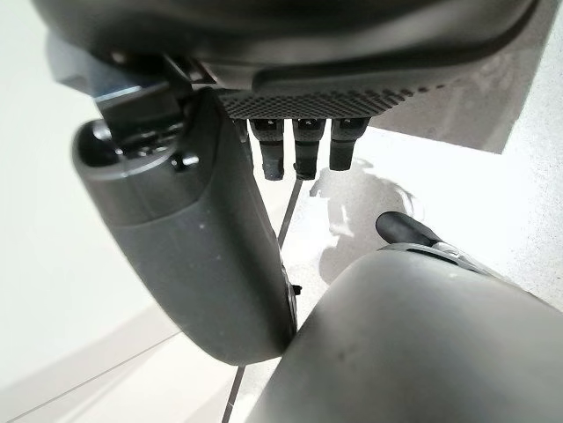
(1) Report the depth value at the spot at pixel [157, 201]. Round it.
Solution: 5 cm
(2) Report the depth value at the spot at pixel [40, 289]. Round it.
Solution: 21 cm
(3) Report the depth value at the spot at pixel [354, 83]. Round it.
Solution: 7 cm
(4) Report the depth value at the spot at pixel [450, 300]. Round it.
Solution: 9 cm
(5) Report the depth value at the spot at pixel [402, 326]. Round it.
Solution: 8 cm
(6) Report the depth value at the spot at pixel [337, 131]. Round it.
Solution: 15 cm
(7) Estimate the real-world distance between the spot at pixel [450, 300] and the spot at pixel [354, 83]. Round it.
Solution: 8 cm
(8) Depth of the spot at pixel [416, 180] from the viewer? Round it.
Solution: 60 cm
